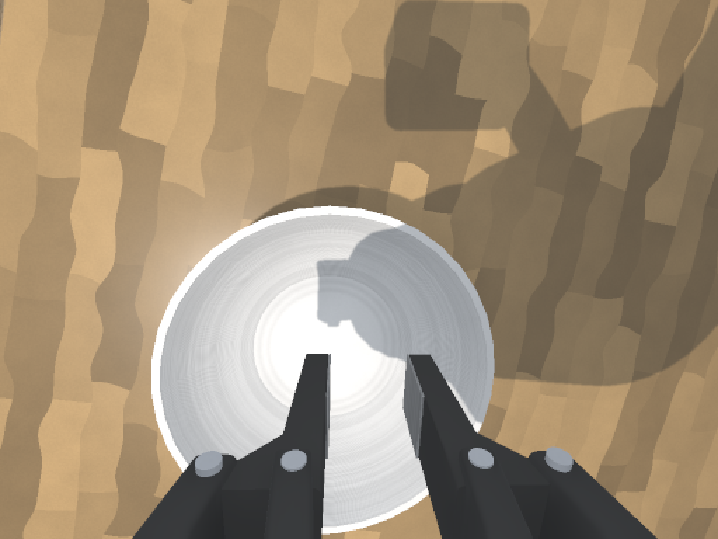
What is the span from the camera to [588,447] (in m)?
0.21

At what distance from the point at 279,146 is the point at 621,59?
0.18 m

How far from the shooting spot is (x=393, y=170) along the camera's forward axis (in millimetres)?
177

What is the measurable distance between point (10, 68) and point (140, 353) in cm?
13.0

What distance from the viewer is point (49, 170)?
0.520 feet

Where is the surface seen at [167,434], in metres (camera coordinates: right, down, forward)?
(-0.071, 0.061, 0.138)

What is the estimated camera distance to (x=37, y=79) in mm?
154

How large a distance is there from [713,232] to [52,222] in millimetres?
332

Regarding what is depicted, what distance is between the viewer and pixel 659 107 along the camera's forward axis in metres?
0.19

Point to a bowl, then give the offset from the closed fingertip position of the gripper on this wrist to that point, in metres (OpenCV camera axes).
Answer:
[320,305], offset (-0.021, -0.017, 0.063)

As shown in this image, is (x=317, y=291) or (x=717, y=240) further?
(x=717, y=240)

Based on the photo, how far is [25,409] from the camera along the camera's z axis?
0.17 m

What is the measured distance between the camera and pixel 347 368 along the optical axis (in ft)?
0.60

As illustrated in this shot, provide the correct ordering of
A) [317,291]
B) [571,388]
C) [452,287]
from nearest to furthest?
1. [452,287]
2. [317,291]
3. [571,388]

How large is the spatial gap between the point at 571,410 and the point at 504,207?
12.1 cm

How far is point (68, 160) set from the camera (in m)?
0.16

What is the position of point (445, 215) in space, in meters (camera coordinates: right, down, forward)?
(0.043, -0.027, 0.183)

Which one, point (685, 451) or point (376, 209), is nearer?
point (376, 209)
